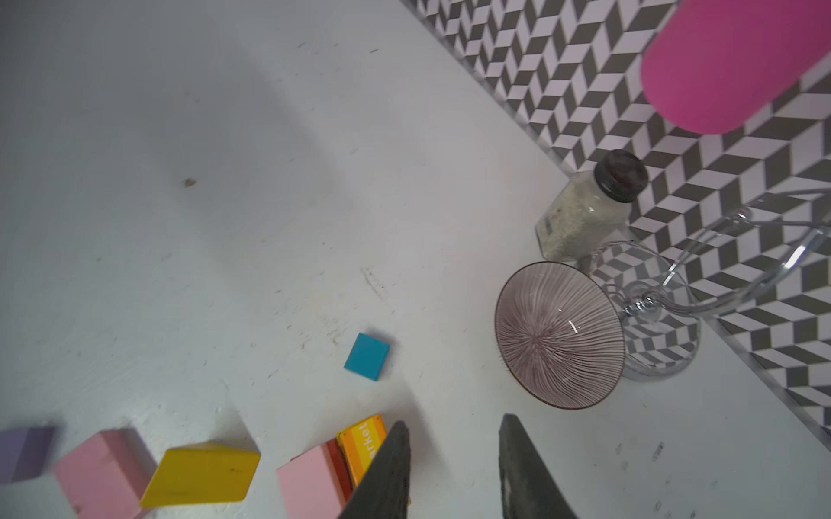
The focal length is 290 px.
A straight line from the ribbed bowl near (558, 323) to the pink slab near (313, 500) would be 23 centimeters long.
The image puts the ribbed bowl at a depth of 27 centimeters.
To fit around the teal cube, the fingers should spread 3 centimeters.
